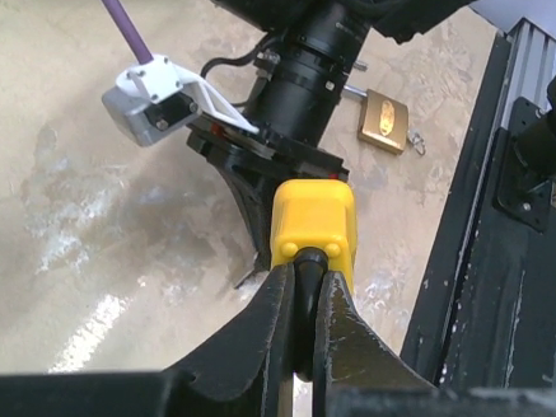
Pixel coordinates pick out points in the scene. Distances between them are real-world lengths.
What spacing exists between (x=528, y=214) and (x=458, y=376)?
0.713 ft

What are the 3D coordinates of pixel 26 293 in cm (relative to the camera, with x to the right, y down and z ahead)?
(-16.4, 5.5, 34.5)

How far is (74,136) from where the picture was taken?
1.336 feet

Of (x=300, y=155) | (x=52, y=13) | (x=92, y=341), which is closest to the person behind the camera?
(x=300, y=155)

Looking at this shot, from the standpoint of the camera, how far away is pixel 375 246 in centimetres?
45.2

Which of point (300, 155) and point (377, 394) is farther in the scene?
point (300, 155)

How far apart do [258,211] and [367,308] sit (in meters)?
0.144

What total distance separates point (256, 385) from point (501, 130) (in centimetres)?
59.8

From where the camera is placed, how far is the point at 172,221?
40.0 cm

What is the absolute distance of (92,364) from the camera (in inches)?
13.28

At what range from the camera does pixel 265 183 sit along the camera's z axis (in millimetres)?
325

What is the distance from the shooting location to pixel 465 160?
548 millimetres

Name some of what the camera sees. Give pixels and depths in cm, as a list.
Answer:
- yellow padlock (313,223): 15.2 cm

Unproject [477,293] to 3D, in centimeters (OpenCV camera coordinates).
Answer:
(19.2, 8.2, 46.0)

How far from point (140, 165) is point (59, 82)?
98 mm

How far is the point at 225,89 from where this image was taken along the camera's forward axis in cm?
47.9

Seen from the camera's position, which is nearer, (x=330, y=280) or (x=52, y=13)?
(x=330, y=280)

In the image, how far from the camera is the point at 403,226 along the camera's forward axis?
473 millimetres
